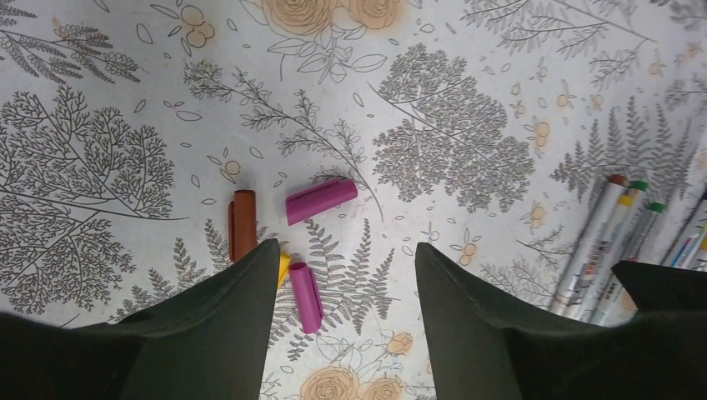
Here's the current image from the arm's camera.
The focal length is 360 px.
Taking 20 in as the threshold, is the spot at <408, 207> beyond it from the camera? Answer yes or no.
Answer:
No.
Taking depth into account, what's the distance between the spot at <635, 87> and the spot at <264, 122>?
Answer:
10.6 in.
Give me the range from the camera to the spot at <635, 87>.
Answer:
10.3 in.
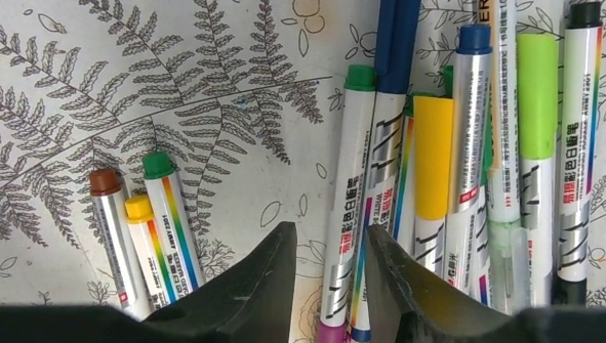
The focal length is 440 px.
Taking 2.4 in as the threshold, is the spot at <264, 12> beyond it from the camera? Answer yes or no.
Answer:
Yes.
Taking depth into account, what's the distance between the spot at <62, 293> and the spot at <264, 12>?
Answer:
5.5 in.
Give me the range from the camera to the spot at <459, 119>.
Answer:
5.2 in.
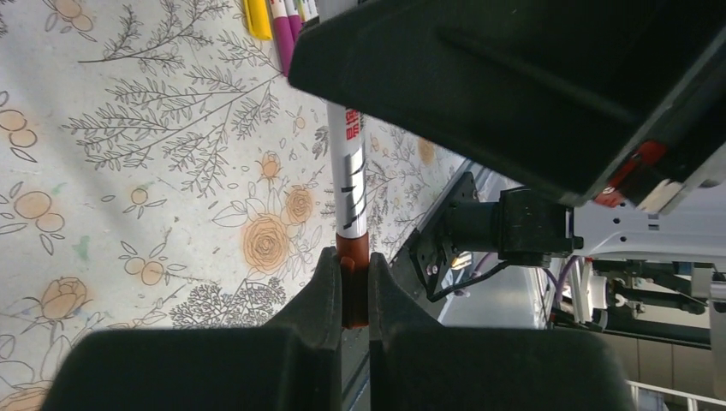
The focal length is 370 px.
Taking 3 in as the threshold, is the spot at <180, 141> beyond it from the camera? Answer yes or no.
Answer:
Yes.
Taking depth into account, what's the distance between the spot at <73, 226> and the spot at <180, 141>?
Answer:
2.7 in.
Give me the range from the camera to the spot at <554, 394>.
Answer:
1.2 in.
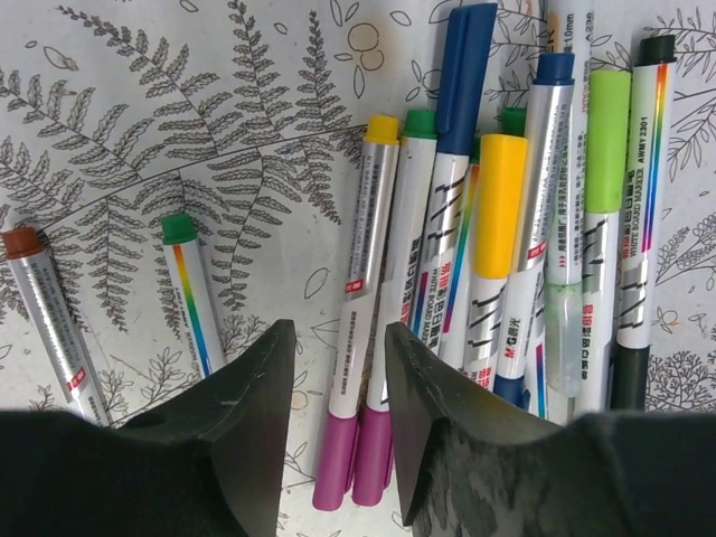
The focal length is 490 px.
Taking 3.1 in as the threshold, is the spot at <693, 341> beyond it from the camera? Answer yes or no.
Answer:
Yes.
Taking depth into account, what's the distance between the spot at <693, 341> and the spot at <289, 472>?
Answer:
6.3 in.
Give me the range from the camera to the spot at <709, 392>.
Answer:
7.6 in.
